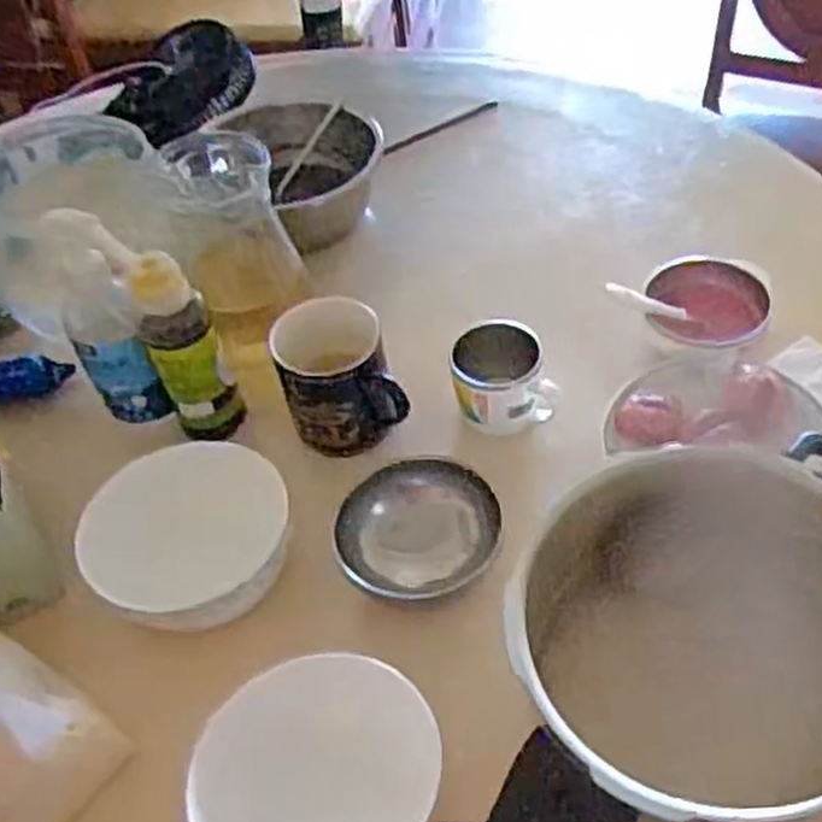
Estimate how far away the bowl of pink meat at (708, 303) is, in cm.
86.3
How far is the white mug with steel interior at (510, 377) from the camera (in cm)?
80.3
